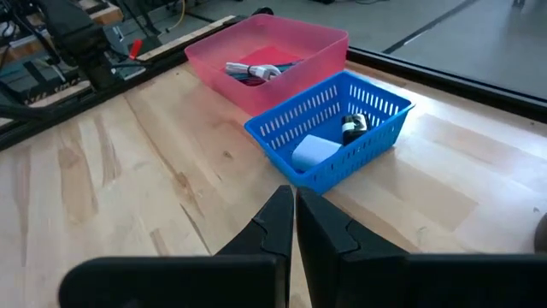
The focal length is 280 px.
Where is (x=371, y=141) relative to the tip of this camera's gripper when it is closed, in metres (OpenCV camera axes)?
(0.091, -0.029, 0.175)

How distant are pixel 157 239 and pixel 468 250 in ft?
0.96

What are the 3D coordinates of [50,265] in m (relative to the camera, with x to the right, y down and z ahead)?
(-0.244, 0.126, 0.305)

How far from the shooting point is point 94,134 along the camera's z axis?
0.50 m

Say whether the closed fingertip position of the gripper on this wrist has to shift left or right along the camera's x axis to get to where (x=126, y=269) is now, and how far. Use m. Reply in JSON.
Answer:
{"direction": "left", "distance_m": 0.028}

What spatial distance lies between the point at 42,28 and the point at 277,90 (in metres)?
1.46

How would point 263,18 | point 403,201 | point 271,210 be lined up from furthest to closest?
point 263,18, point 403,201, point 271,210

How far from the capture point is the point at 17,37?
124.7cm

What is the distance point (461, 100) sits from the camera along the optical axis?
1.167 feet

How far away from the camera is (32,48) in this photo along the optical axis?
4.044 ft

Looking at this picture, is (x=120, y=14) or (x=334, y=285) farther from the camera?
(x=120, y=14)

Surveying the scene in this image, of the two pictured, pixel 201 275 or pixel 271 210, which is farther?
pixel 271 210

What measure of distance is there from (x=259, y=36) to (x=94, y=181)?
0.42 meters

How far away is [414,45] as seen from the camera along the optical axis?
2183 mm

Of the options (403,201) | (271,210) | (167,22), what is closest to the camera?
(271,210)

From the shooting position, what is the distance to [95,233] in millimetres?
324

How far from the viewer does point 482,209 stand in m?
0.25

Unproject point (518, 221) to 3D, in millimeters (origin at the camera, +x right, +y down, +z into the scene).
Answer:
(208, 58, 233)

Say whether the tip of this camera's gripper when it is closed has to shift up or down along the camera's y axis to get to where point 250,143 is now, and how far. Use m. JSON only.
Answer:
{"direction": "up", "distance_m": 0.030}

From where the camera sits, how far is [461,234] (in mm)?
235

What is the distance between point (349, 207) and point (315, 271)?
210 millimetres

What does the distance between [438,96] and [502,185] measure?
0.508ft

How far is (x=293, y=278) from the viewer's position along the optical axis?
23.8 centimetres

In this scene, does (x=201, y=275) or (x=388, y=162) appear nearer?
(x=201, y=275)

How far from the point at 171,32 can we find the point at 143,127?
348.2 cm

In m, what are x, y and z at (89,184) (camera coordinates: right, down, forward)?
(-0.260, 0.046, 0.394)

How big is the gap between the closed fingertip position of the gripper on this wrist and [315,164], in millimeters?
185
